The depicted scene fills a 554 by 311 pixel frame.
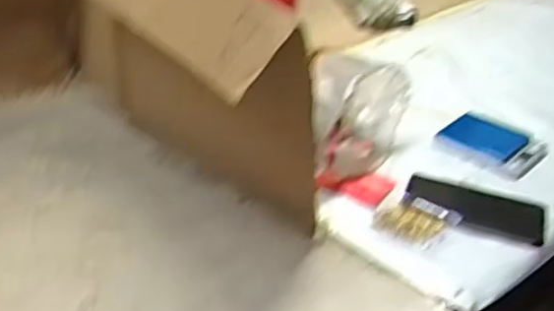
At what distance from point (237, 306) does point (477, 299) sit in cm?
24.2

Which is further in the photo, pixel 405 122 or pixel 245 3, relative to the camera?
pixel 405 122

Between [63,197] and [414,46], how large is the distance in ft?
2.481

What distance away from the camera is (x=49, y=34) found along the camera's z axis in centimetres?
98.5

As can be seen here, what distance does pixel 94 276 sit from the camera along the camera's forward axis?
2.142ft

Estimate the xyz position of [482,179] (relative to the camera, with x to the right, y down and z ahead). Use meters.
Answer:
(0.272, 0.032, 0.866)

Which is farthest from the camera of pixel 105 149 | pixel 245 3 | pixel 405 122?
pixel 405 122

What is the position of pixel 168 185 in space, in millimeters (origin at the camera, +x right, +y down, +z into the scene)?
(-131, 36, 796)

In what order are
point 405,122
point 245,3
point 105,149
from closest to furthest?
point 245,3 → point 105,149 → point 405,122

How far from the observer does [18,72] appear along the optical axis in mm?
989

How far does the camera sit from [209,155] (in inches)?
32.79

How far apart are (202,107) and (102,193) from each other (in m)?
0.163

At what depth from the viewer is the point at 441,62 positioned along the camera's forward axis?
129.4 cm

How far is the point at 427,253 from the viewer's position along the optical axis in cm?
72.0

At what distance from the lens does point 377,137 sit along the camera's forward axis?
917 mm

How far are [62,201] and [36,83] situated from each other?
0.317 m

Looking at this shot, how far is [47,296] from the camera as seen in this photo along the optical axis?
625mm

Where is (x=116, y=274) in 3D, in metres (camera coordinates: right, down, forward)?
(-0.160, 0.118, 0.656)

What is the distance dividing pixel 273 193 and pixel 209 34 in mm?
205

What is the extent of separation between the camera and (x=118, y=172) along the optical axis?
812mm

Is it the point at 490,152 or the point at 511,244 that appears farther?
the point at 490,152

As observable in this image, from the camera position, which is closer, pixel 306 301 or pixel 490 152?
pixel 306 301

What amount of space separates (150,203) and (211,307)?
0.604ft
